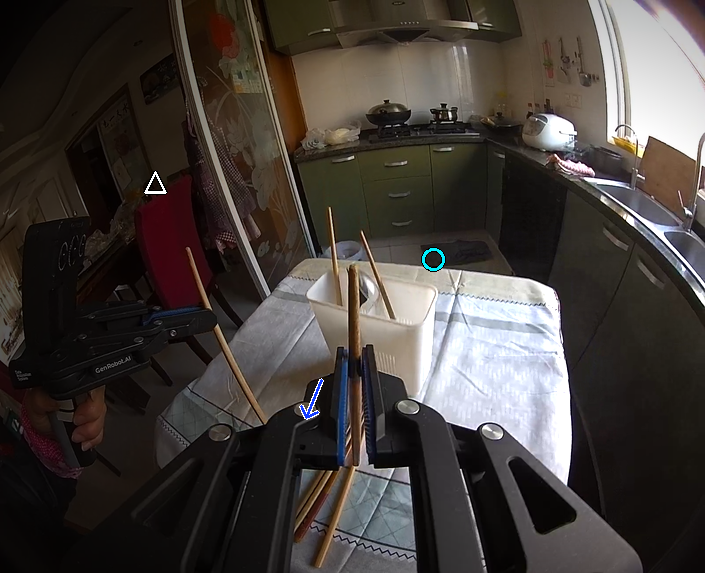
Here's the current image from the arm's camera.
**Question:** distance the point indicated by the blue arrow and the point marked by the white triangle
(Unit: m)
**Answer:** 3.241 m.

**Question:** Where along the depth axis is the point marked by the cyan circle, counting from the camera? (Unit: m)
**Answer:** 1.785 m.

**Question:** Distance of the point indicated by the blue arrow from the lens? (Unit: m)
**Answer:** 0.078 m.

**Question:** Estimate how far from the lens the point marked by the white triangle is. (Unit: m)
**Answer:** 2.215 m.

